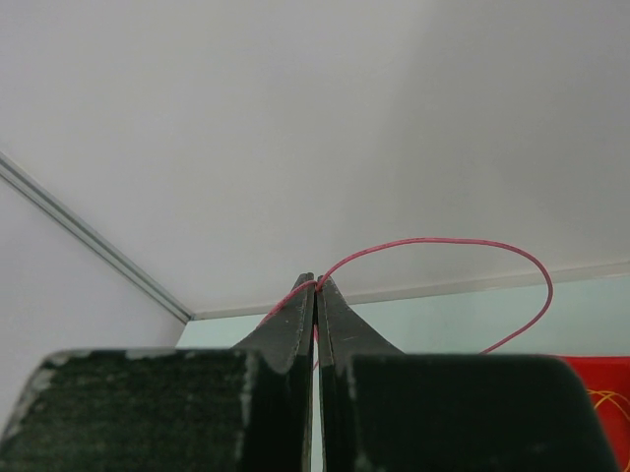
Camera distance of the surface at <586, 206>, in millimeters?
The estimated depth of the surface at <586, 206> from the camera is 536mm.
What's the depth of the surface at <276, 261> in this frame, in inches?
From the lens, the surface at <276, 261> is about 31.3in away.
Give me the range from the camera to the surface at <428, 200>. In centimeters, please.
The surface at <428, 200> sits 59.0cm from the camera.
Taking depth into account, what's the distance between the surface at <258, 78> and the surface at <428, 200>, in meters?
The vector from the surface at <258, 78> to the surface at <428, 200> has a length of 0.303m.
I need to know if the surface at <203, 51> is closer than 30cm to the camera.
no
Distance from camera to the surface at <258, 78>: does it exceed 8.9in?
yes
